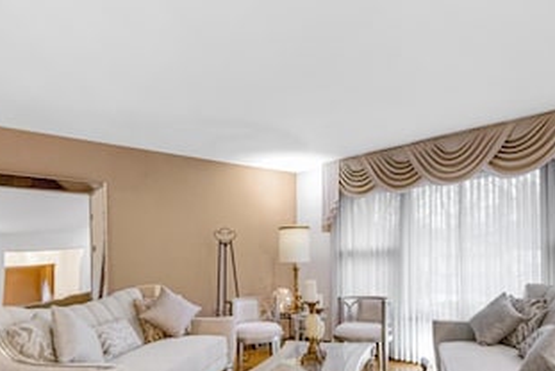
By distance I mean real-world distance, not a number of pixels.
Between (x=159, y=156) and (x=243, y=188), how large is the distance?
3.45ft

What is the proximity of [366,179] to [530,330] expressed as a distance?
7.71 feet

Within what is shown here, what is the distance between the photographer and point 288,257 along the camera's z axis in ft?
14.6

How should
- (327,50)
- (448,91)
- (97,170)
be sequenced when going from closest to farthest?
(327,50)
(448,91)
(97,170)

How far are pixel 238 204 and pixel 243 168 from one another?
0.45 metres

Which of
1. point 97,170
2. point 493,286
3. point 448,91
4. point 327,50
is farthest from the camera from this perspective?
point 97,170

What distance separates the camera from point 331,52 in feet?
8.46

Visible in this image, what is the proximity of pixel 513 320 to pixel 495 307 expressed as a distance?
0.18 m

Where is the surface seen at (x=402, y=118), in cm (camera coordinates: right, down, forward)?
(110, -54, 362)

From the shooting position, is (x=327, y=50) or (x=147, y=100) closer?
(x=327, y=50)

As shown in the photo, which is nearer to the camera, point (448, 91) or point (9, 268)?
point (448, 91)

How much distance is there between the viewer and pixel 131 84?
3081 mm

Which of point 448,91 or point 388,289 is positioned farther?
point 388,289

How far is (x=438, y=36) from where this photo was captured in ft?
7.69

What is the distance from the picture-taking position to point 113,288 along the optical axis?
4.20 m

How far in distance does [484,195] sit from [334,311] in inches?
85.1

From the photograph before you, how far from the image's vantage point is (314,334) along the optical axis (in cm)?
257

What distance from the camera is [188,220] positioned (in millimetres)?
4823

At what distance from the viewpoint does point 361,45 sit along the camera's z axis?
8.15 ft

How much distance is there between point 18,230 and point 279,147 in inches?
98.5

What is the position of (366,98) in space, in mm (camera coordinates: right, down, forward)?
(699, -617, 3241)

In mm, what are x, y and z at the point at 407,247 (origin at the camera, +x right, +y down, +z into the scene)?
(1439, 694, 4361)

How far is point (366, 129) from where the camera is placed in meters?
3.92
